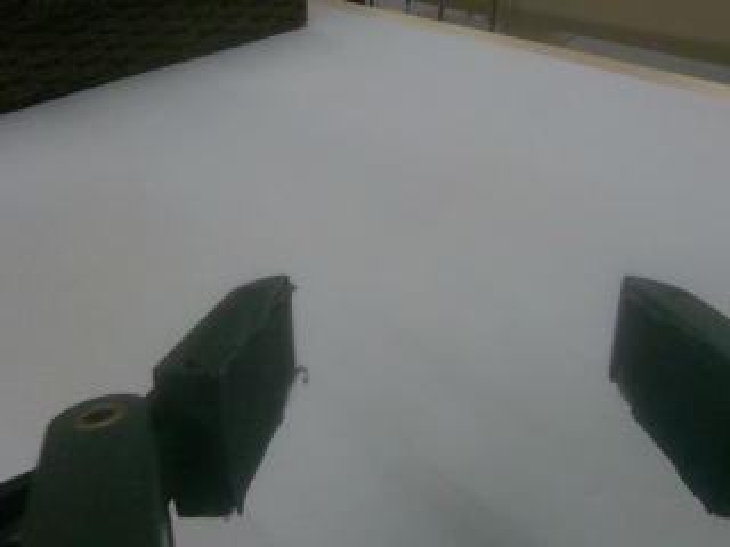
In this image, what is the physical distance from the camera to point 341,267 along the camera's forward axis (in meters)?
0.22

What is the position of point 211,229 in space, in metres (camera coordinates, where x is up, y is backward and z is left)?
(0.021, -0.246, 0.073)

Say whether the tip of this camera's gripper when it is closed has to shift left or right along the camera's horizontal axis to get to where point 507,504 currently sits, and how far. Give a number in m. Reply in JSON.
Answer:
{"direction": "right", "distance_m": 0.021}

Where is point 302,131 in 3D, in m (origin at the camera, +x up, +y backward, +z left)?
(0.091, -0.321, 0.039)

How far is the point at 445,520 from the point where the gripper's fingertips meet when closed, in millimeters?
64

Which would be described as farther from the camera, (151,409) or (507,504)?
(507,504)

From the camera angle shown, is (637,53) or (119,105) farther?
(637,53)

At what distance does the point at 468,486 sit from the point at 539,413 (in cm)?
3.5

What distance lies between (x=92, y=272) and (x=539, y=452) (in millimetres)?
197

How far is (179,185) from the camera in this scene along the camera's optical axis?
0.28 metres

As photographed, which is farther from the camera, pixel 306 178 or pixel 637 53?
pixel 637 53

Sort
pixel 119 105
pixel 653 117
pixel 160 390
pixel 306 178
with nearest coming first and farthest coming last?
pixel 160 390, pixel 306 178, pixel 653 117, pixel 119 105

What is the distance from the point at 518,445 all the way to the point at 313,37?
16.74 inches

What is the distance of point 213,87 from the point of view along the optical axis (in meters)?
0.38

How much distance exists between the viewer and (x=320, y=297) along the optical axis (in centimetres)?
20.6

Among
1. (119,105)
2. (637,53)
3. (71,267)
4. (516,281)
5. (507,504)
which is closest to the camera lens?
(507,504)

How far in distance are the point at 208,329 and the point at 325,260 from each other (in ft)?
0.47

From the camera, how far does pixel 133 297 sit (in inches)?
8.38

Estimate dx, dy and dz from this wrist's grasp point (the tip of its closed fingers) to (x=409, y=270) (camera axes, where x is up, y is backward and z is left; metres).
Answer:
(0.010, -0.105, -0.001)

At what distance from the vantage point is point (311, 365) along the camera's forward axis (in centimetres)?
18.0

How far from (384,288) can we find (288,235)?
2.31 inches

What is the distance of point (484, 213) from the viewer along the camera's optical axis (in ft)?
0.80

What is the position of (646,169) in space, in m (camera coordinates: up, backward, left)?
(0.060, -0.270, -0.161)

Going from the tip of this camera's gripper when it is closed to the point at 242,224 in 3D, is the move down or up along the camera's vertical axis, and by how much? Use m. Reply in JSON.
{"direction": "up", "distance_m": 0.033}

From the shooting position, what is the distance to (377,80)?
14.98 inches

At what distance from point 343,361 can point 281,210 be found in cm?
10.4

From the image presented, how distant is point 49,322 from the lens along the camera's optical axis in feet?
0.67
